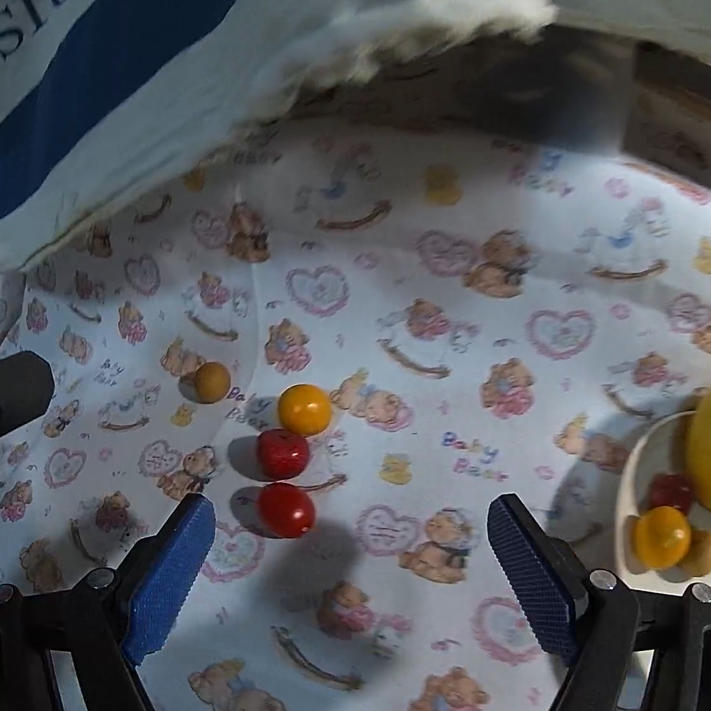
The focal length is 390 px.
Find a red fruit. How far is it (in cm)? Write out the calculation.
Pixel: (282, 454)
Edge pixels: (256, 454), (309, 454)
Apparent size = 309 - 256 = 53 px
Real size ~ 2.6 cm
Depth = focal length * real size / apparent size = 390 * 2.6 / 53 = 19.1 cm
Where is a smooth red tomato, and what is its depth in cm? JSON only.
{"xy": [671, 488], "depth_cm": 14.3}
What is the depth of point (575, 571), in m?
0.069
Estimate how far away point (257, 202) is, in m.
0.180
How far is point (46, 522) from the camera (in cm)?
16.8
